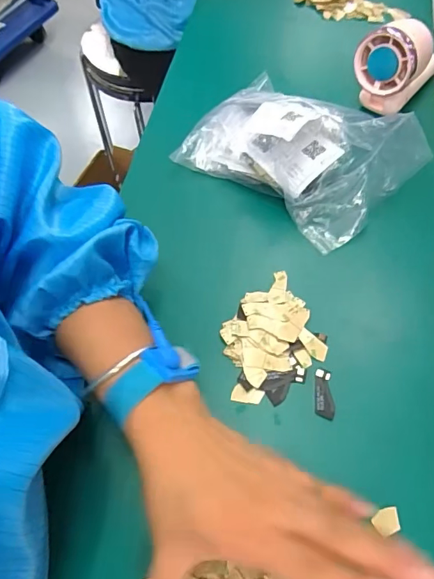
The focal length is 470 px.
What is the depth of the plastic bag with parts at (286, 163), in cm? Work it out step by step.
Endpoints: (172, 158), (431, 151)
Physical span ≈ 23.7 cm
Apparent span = sqrt((431 - 172)^2 + (158 - 151)^2) = 259 px
Depth = focal length * physical span / apparent span = 470 * 23.7 / 259 = 43.0 cm
